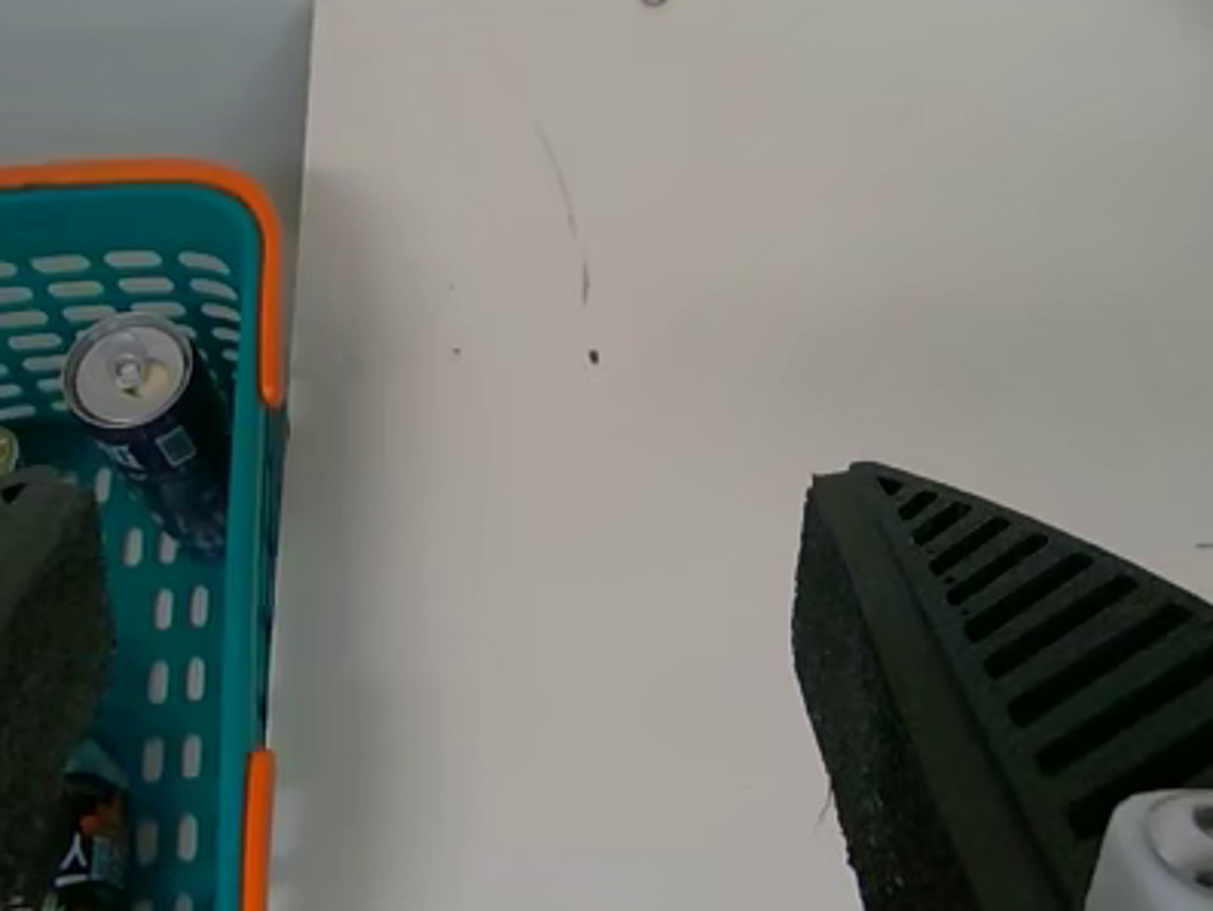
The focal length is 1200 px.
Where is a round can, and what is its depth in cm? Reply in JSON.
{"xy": [142, 392], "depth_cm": 48.6}
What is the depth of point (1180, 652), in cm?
8.6
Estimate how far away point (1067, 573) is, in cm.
9.8
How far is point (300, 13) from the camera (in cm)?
61.6
